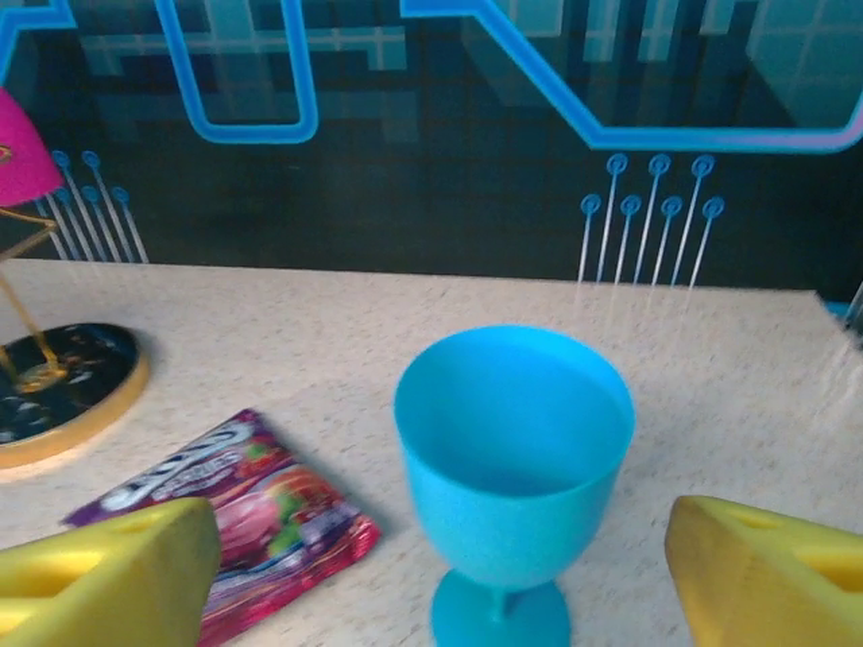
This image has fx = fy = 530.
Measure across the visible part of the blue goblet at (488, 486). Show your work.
Real size ≈ 6.5 cm
Endpoints: (410, 486), (612, 486)
Apparent size = 612 - 410 = 202 px
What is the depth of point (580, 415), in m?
0.20
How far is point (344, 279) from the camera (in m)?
0.58
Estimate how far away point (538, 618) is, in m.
0.28
